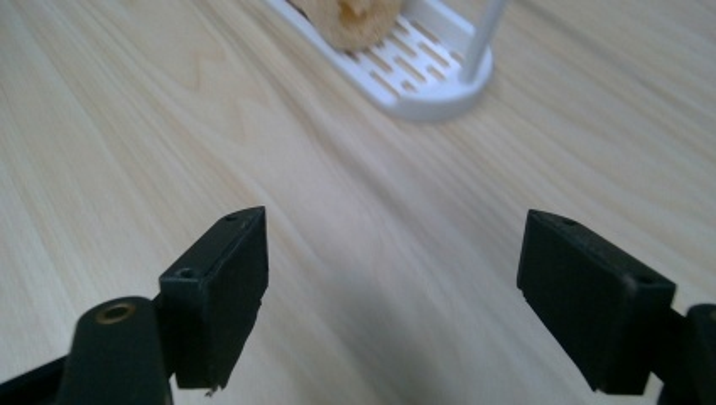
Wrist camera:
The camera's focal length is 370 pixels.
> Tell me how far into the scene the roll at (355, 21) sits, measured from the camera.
18.2 centimeters
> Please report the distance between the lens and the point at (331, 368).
13.2 centimeters
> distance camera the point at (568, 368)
13.5 centimeters
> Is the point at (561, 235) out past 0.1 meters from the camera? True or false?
false
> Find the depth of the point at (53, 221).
15.2 centimeters
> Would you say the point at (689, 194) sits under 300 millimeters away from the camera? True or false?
true
